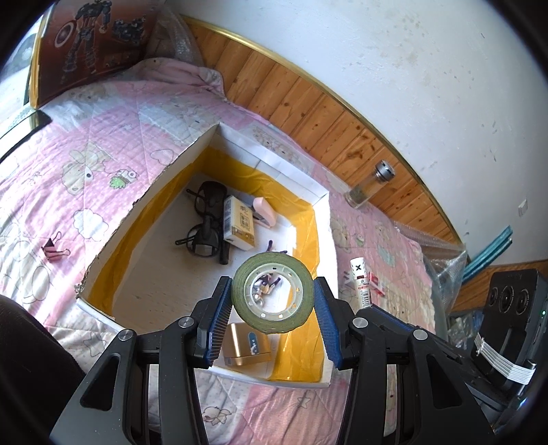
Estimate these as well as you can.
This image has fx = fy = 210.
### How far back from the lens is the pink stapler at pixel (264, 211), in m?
Around 0.371 m

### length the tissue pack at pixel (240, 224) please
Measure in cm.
Around 7.9 cm

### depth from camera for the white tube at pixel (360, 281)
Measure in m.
Around 0.140 m

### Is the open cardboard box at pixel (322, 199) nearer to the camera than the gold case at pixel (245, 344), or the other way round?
The gold case

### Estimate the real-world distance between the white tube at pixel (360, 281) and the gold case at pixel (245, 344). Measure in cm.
Around 14.9 cm

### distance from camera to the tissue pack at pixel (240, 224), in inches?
Around 12.5 in

